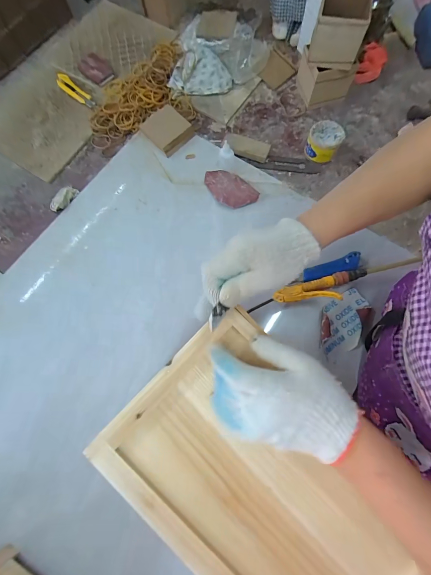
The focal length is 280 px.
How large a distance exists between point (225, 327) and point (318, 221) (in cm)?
16.4

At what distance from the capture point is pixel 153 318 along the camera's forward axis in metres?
0.591

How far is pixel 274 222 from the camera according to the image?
625mm

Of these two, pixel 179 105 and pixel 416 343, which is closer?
pixel 416 343

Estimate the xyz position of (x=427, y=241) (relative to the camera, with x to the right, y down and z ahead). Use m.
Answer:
(0.204, -0.045, 0.269)

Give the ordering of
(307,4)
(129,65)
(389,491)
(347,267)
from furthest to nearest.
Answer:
(129,65) > (307,4) > (347,267) > (389,491)

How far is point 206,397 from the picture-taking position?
342 millimetres

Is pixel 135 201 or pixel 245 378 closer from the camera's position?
pixel 245 378

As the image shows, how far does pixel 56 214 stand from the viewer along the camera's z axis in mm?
681

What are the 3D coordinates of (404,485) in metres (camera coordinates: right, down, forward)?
(0.163, 0.169, 0.252)

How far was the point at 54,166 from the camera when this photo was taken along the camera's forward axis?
0.707 meters

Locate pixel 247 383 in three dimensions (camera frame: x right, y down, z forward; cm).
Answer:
(3.0, 9.0, 27.2)

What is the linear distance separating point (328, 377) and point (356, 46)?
684 millimetres

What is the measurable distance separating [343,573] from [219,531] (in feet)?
0.449

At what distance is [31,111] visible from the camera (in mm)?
728

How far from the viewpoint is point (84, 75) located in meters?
0.764

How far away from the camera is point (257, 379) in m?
0.271

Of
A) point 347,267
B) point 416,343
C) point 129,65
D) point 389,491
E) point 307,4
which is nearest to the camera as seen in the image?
point 389,491

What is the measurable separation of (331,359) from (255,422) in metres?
0.327

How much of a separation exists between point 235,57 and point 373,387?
0.851 metres

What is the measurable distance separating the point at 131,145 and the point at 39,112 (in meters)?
0.285

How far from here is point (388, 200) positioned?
1.023 ft

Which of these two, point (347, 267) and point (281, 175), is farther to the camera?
point (281, 175)
